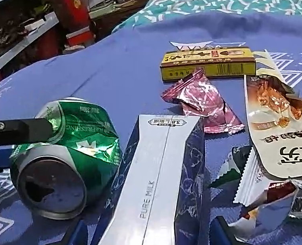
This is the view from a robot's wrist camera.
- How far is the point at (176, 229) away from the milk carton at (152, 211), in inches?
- 0.6 in
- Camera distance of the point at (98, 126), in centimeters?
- 18.4 cm
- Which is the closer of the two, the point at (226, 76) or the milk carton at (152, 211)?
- the milk carton at (152, 211)
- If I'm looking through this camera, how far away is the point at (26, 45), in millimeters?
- 1403 mm
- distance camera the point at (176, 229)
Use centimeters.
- 9.6 cm
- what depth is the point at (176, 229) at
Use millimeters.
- 97 mm
